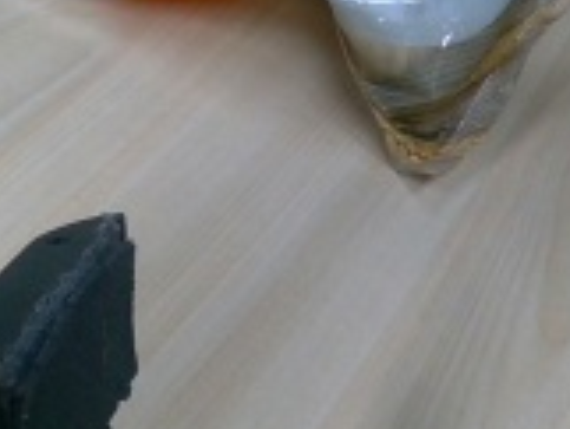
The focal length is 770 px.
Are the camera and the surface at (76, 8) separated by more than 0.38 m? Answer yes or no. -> No.
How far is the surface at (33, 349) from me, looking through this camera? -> Estimated at 0.072 m.
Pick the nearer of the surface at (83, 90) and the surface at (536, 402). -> Pretty sure it's the surface at (536, 402).
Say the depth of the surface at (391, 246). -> Looks like 0.203 m.
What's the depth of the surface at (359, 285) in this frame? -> The depth is 0.194 m.
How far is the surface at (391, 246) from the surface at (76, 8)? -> They're about 0.135 m apart.
